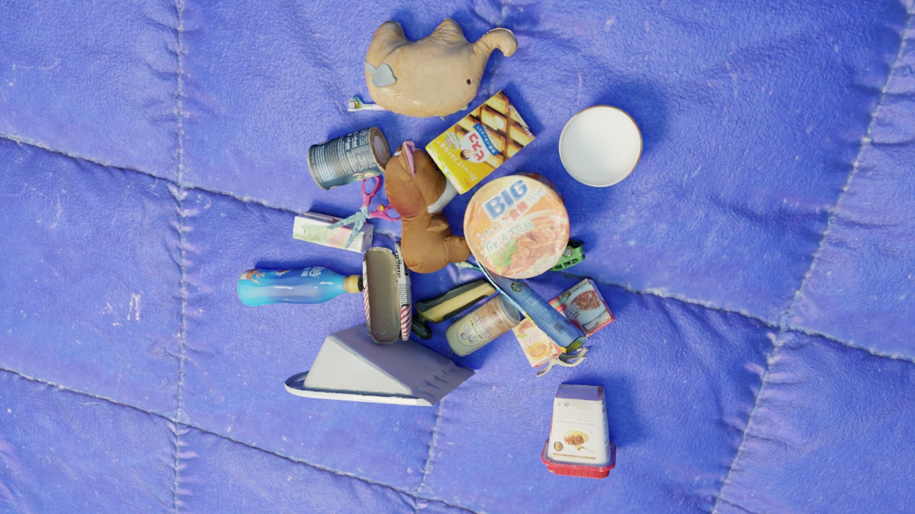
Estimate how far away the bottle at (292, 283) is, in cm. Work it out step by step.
Endpoints: (237, 287), (362, 283)
Actual size ≈ 21.4 cm
Apparent size = √((362 − 237)² + (287 − 283)²) = 125 px
Focal length ≈ 660 px
Distance from the camera = focal length × actual size / apparent size = 660 × 21.4 / 125 = 113.0 cm
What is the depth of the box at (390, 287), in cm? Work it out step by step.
Endpoints: (383, 247), (391, 343)
Actual size ≈ 15.4 cm
Apparent size = √((391 − 383)² + (343 − 247)²) = 96 px
Distance from the camera = focal length × actual size / apparent size = 660 × 15.4 / 96 = 105.9 cm
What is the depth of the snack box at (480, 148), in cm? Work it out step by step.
Endpoints: (440, 170), (518, 113)
Actual size ≈ 14.0 cm
Apparent size = √((518 − 440)² + (170 − 113)²) = 97 px
Distance from the camera = focal length × actual size / apparent size = 660 × 14.0 / 97 = 95.3 cm
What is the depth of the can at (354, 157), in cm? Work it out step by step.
Endpoints: (310, 171), (389, 146)
Actual size ≈ 12.9 cm
Apparent size = √((389 − 310)² + (171 − 146)²) = 83 px
Distance from the camera = focal length × actual size / apparent size = 660 × 12.9 / 83 = 102.6 cm
